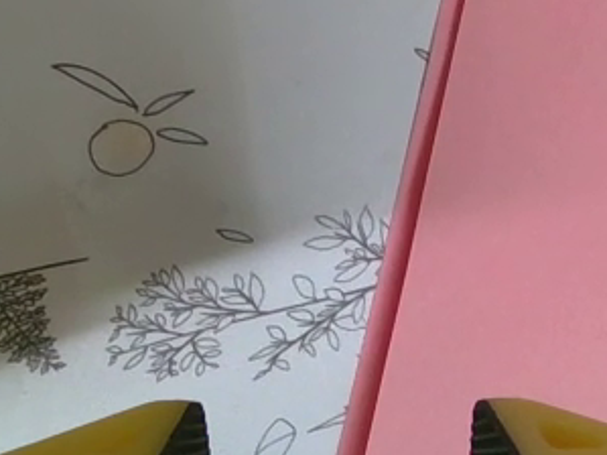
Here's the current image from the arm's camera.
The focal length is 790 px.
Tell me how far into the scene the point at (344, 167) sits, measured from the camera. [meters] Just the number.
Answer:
0.12
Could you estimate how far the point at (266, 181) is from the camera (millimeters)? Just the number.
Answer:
116
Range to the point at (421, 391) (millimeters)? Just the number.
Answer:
141
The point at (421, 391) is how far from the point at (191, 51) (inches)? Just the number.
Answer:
3
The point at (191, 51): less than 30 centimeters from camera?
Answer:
yes
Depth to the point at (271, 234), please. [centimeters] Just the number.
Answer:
12
